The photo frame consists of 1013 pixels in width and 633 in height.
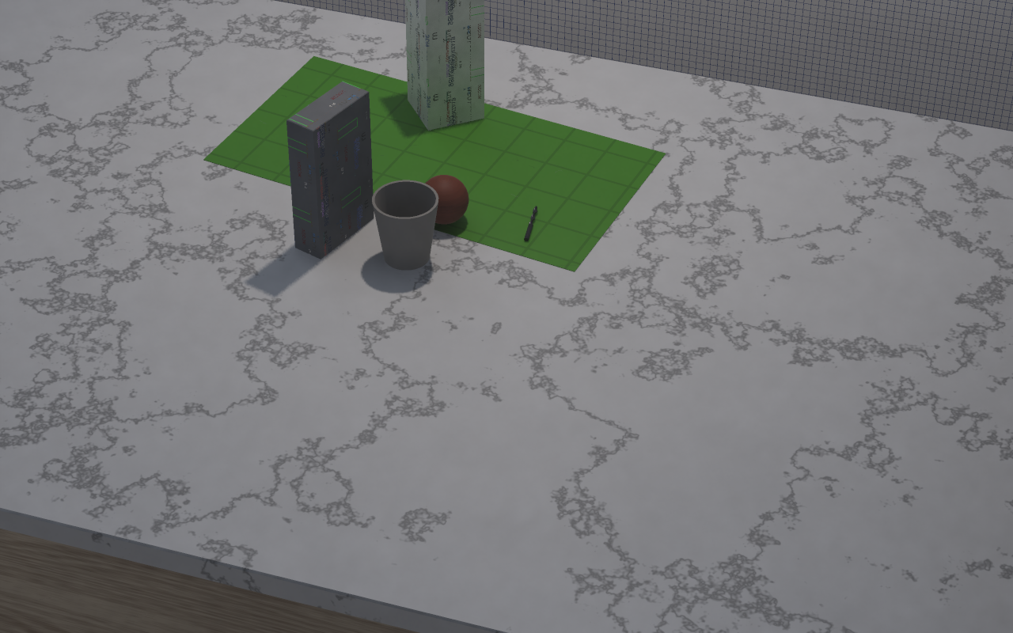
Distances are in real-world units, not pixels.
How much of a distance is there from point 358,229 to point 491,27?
25.02 inches

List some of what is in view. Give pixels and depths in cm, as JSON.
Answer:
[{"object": "box", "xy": [331, 168], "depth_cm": 237.3}]

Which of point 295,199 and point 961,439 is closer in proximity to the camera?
point 961,439

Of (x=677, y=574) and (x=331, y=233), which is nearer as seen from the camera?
(x=677, y=574)

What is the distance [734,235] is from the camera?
8.091ft

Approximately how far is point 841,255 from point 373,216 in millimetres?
535

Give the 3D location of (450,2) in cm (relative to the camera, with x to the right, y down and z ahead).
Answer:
(-6.5, -36.8, 252.9)

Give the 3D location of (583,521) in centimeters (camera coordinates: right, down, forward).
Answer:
(7.5, 19.9, 210.0)

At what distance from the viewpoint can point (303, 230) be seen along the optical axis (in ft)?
7.926

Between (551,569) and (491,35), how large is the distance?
115.5 cm

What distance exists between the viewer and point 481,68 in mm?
2602

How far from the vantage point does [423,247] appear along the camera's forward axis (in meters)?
2.395

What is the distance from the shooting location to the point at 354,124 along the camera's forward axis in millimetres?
2380

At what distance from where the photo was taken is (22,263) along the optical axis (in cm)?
241.6

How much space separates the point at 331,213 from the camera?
94.75 inches

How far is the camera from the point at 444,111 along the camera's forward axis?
2.619m

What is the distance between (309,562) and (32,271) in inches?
22.31

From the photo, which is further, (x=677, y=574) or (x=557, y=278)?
(x=557, y=278)
